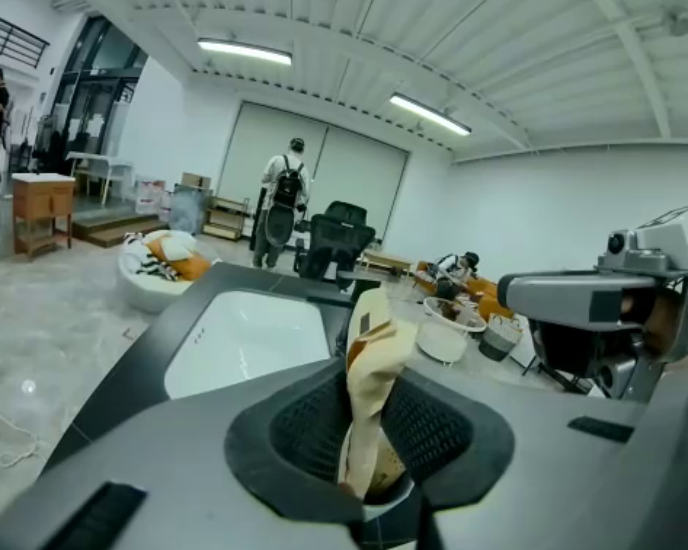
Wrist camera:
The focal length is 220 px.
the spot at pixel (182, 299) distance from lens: 0.52 meters
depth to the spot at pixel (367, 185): 4.34 meters
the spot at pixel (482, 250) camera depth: 3.31 meters
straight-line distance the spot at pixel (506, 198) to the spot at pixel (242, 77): 5.34 meters
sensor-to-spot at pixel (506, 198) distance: 2.89 meters
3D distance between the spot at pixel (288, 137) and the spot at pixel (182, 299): 4.42 meters
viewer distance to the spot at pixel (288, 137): 3.87 meters
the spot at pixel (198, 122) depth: 3.33 meters
